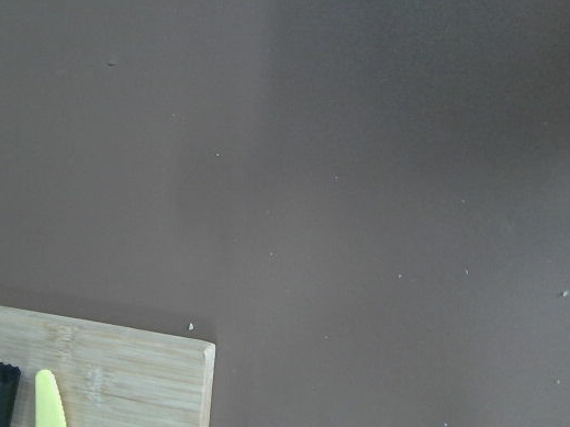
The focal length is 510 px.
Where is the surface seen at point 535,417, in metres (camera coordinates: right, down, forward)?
(0.124, 0.101, 0.261)

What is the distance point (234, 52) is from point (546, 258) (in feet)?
0.639

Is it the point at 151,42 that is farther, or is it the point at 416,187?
the point at 151,42

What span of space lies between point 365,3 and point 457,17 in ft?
0.156

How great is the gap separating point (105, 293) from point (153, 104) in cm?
11.5

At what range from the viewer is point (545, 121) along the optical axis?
25.6 centimetres

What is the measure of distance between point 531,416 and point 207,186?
0.671ft

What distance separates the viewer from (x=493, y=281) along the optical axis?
10.32 inches

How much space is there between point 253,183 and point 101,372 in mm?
135

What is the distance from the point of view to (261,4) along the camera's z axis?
0.912 feet

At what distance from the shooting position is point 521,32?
0.257m

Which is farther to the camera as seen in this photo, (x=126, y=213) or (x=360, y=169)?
(x=126, y=213)

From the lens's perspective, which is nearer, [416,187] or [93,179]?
[416,187]

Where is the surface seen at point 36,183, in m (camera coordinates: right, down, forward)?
(-0.152, -0.018, 0.303)

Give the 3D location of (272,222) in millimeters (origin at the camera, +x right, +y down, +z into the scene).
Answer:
(-7, 5, 280)

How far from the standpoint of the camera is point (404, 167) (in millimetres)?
268

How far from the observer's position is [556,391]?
25.9 centimetres

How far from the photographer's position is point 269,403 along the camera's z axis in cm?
28.2

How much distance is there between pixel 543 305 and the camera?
0.259 m

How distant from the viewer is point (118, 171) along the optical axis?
0.294 meters

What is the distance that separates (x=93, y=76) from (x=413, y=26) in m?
0.184
